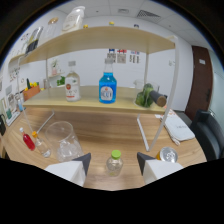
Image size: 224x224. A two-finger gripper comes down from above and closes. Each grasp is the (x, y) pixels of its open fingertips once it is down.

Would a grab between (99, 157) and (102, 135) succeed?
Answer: No

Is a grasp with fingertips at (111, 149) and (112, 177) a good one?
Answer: Yes

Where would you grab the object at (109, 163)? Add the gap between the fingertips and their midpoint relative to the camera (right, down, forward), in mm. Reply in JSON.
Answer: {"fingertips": [[109, 152], [120, 174]], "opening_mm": 57, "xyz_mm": [5, 99, 152]}

